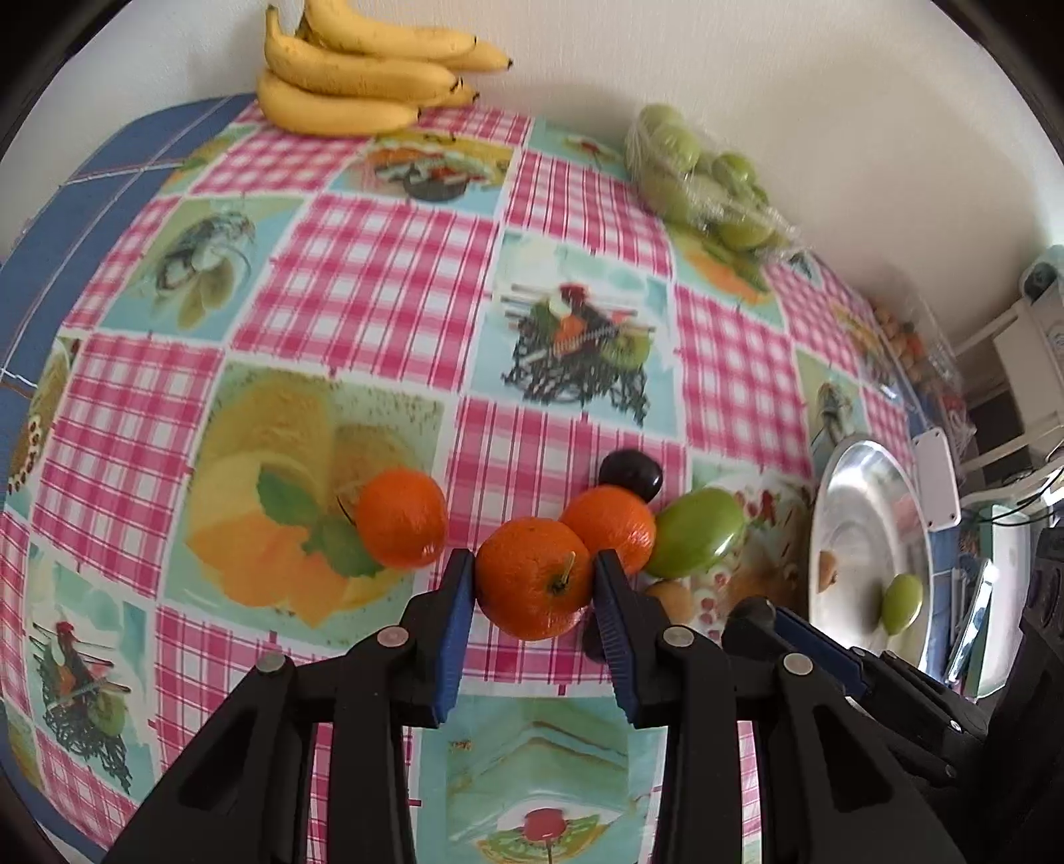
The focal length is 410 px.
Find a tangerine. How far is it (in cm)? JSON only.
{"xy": [533, 568], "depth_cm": 11.0}
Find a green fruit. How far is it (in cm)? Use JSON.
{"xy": [703, 523], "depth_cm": 16.7}
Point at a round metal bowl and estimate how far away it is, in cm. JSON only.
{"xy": [866, 514], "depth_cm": 25.4}
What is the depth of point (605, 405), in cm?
20.7
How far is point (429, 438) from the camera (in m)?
0.18
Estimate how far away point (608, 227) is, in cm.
25.5
